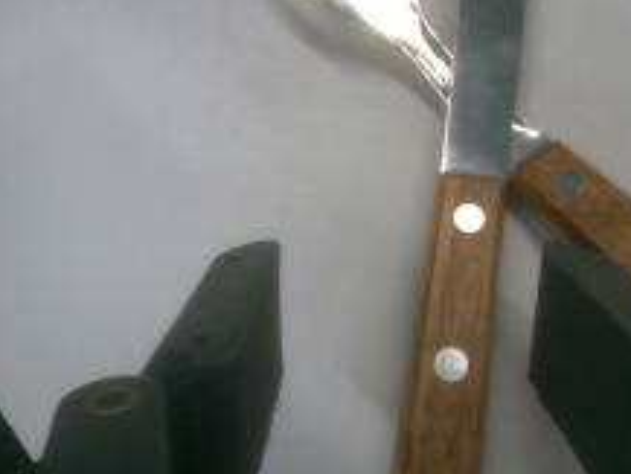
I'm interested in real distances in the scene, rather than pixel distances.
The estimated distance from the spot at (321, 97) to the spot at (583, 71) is 0.06 m.
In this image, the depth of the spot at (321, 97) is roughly 0.14 m.
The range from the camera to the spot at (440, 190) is 0.12 m.
